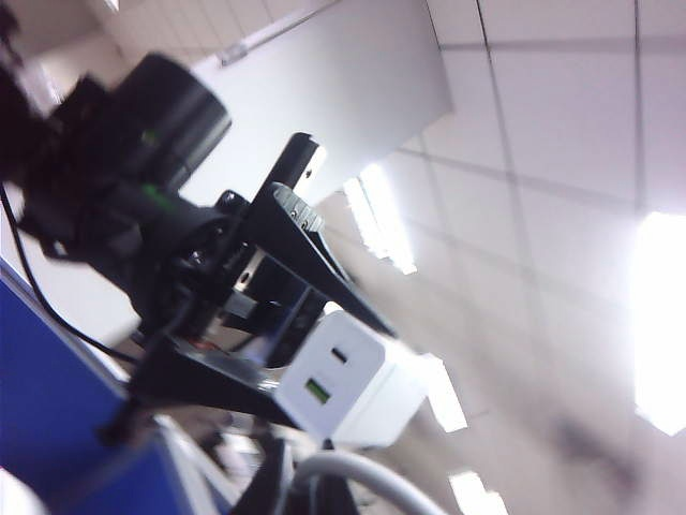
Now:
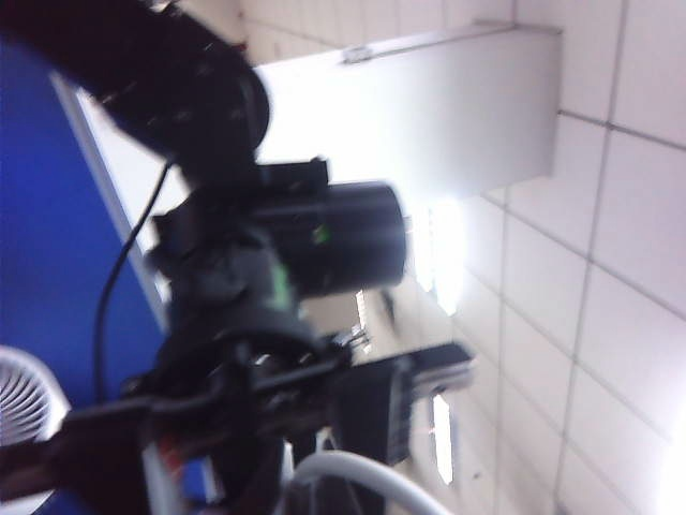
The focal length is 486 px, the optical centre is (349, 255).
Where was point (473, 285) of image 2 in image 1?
[421, 238]
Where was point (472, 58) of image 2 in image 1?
[342, 23]
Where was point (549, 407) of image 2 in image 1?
[523, 325]
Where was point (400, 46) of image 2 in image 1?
[270, 32]
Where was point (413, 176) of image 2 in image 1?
[325, 152]
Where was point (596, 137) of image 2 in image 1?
[481, 61]
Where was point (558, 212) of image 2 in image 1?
[472, 144]
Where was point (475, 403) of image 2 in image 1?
[460, 346]
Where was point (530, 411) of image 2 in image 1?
[508, 335]
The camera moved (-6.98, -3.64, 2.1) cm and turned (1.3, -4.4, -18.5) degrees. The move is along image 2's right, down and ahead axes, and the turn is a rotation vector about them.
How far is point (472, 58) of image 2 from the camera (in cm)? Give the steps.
Match in image 1: (342, 23)
Lens distortion: small
Without the rotation = (342, 23) rotated by (-1.3, 4.4, 18.5) degrees = (451, 50)
Shift in x = 451 - 472 = -21 px
Pixels from centre = 451 - 349 = 102 px
Depth = (focal length · move right - pixels from centre · move ahead) / shift = (486 · (-6.98) - 102 · 2.1) / (-21) = (-3392.28 - 214.2) / (-21) = -3606.48 / (-21) = 171.7 cm
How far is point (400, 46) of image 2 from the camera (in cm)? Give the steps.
Match in image 1: (270, 32)
Lens distortion: small
Without the rotation = (270, 32) rotated by (-1.3, 4.4, 18.5) degrees = (380, 38)
Shift in x = 380 - 400 = -20 px
Pixels from centre = 380 - 349 = 31 px
Depth = (focal length · move right - pixels from centre · move ahead) / shift = (486 · (-6.98) - 31 · 2.1) / (-20) = (-3392.28 - 65.1) / (-20) = -3457.38 / (-20) = 172.9 cm
